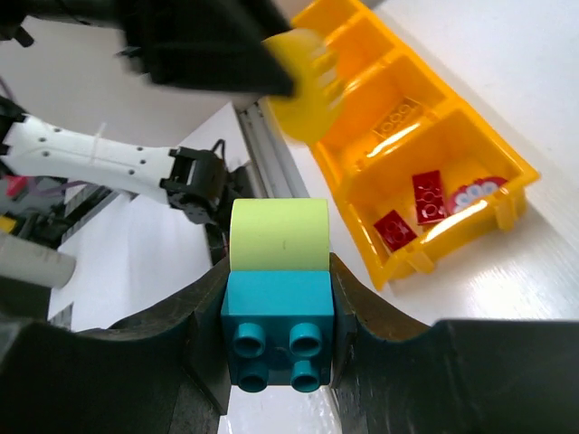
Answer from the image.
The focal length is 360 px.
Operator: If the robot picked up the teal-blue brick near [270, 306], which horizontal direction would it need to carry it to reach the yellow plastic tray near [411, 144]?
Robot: Right.
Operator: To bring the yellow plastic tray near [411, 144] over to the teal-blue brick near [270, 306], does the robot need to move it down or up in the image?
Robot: Down.
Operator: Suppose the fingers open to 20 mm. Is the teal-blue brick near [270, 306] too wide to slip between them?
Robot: Yes.
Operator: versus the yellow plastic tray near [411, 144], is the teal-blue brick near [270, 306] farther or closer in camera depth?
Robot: Closer.
